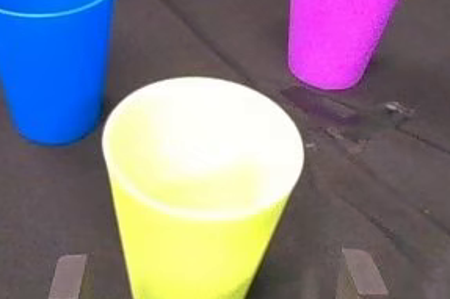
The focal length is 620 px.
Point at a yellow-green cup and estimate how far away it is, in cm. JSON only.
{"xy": [206, 157], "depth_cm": 22.8}
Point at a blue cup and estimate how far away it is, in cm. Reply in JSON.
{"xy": [46, 0], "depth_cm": 31.0}
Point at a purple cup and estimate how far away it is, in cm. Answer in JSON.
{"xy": [355, 10], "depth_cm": 31.1}
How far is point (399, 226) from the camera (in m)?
0.28
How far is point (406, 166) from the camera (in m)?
0.31
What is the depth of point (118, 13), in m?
0.41
